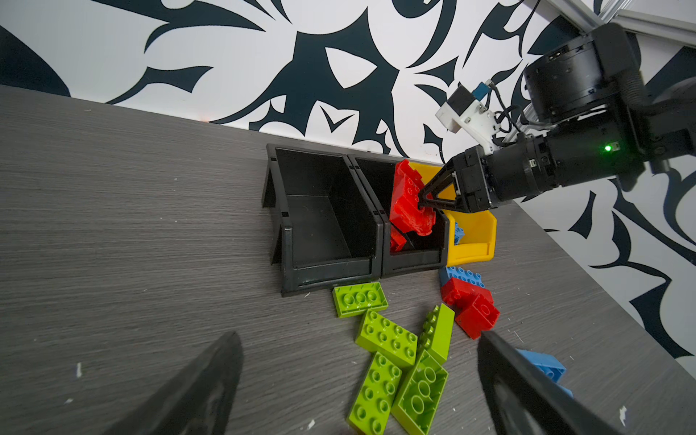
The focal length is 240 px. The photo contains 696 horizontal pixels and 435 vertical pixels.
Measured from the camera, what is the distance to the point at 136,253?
0.823 feet

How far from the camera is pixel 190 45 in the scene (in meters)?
0.414

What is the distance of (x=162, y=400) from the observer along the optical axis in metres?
0.061

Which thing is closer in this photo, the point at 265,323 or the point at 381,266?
the point at 265,323

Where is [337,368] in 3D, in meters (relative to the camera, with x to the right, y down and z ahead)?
(-0.018, 0.152, 0.246)

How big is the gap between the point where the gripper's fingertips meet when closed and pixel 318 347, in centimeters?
18.3

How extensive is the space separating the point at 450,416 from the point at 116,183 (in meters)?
0.460

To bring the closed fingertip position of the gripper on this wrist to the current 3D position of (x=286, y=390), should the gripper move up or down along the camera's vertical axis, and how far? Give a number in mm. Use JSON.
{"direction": "down", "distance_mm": 102}

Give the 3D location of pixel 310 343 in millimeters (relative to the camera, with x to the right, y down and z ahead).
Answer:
(-46, 132, 252)

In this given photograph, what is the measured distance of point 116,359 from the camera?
192 millimetres

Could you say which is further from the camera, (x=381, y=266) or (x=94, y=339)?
(x=381, y=266)

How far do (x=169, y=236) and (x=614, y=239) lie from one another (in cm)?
90.0

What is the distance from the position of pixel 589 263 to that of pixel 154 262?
2.945 ft

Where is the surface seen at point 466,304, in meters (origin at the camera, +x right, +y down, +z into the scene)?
(0.156, 0.126, 0.342)

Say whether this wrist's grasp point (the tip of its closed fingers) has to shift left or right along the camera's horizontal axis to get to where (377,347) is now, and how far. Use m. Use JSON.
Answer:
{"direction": "right", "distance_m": 0.024}

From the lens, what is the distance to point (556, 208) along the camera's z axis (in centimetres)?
68.1

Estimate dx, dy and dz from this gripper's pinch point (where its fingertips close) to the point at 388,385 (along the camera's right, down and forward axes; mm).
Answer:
(33, 113, 145)

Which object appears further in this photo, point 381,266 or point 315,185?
point 315,185

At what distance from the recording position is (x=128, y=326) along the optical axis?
0.682ft

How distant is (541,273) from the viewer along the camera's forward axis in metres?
0.513

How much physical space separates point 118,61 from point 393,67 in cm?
49.9

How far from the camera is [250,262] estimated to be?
11.40 inches

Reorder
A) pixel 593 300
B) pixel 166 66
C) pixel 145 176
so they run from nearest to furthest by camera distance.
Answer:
pixel 145 176, pixel 166 66, pixel 593 300

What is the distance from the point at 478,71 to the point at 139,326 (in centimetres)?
76.0

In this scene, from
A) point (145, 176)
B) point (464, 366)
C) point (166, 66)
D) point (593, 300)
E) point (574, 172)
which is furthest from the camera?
point (593, 300)

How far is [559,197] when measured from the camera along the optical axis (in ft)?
2.215

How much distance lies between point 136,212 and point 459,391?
0.417 metres
